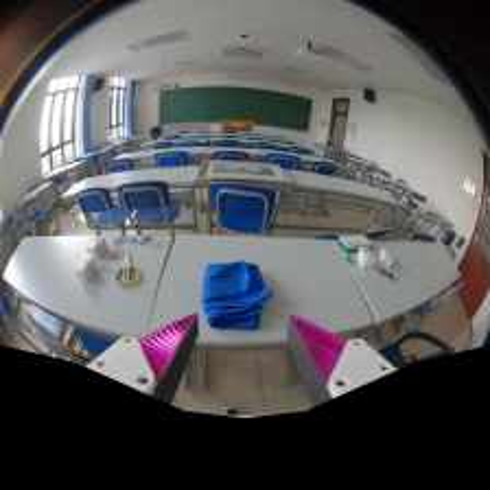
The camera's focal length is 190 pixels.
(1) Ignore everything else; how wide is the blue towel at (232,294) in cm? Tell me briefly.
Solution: 15.0 cm, roughly.
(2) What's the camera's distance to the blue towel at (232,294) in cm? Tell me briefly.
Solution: About 45.0 cm.
